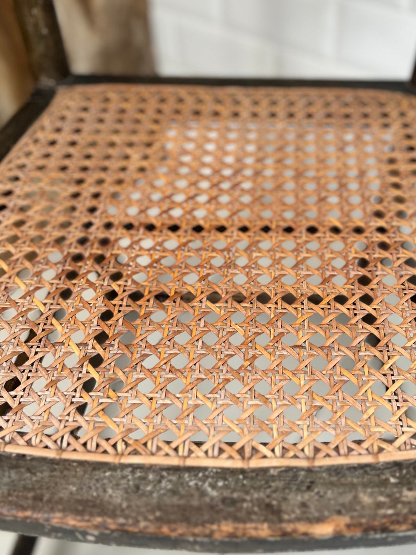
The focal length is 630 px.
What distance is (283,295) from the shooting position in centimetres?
49

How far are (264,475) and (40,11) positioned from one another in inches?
20.2

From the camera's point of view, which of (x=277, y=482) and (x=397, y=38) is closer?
(x=277, y=482)

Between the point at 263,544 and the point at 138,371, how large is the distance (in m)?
0.14

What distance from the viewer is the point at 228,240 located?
54cm

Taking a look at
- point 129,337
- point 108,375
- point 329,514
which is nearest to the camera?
point 329,514

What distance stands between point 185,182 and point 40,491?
12.4 inches

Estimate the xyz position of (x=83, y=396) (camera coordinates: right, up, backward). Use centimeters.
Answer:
(-8, -8, -44)

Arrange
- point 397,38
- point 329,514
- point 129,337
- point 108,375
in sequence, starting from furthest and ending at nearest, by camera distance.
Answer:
point 397,38 → point 129,337 → point 108,375 → point 329,514

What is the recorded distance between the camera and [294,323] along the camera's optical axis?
47 centimetres

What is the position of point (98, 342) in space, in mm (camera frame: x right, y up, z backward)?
(-81, -48, -475)

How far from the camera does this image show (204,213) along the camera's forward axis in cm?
82

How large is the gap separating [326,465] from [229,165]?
317 millimetres

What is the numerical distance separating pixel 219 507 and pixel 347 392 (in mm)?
183

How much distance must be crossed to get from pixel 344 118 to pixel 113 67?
53 centimetres

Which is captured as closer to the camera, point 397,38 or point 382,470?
point 382,470

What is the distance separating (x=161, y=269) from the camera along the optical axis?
518 millimetres

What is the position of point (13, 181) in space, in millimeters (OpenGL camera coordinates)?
(-180, 89, -600)

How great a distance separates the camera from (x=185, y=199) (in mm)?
581

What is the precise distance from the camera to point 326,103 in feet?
2.21

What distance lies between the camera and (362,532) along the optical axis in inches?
14.7

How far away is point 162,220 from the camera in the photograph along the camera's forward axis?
0.56 metres

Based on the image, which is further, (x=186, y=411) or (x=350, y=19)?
(x=350, y=19)
